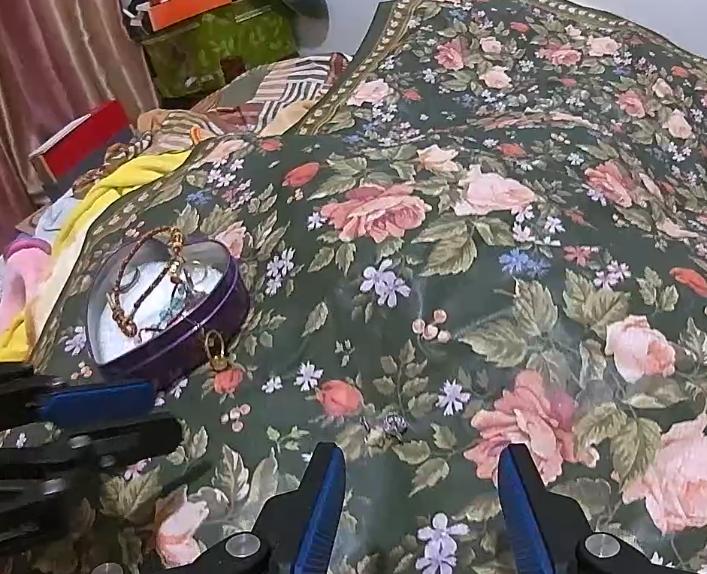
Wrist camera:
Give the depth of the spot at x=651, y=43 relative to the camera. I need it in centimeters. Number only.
54.2
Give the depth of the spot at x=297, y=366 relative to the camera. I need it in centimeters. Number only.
23.7
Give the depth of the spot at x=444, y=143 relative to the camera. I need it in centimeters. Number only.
32.7
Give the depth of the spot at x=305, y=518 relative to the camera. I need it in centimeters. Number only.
8.2
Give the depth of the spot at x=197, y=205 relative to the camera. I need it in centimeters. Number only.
35.4
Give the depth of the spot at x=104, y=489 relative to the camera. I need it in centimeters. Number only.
19.6
